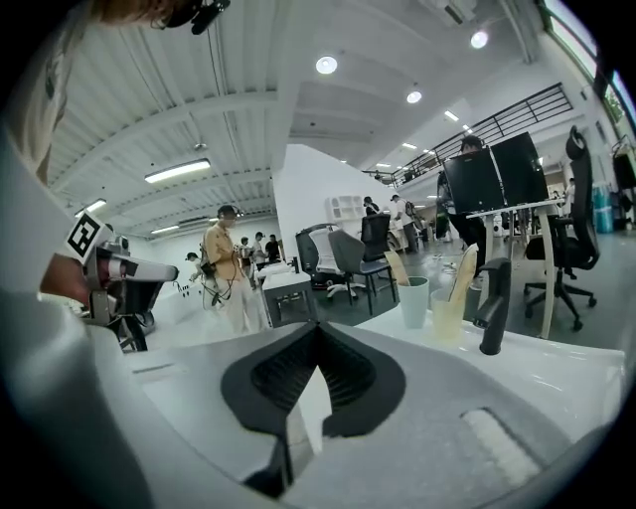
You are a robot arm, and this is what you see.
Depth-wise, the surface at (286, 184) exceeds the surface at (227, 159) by 0.73 m.
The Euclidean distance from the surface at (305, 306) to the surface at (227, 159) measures 2.76 m.
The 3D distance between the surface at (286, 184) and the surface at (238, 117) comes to 1.60 m.
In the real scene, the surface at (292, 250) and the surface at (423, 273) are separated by 2.25 m, point to point.
